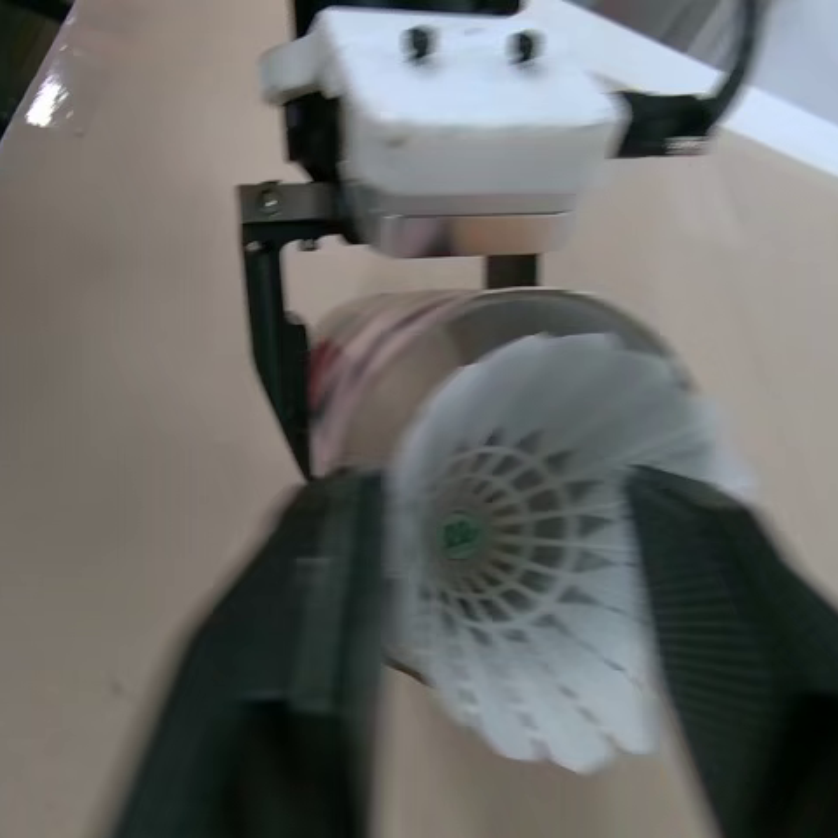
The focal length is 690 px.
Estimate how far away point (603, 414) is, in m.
0.116
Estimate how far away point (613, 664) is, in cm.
11.1
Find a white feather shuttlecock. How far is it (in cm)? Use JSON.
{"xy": [552, 437], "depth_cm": 12.0}
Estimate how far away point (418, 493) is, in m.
0.109
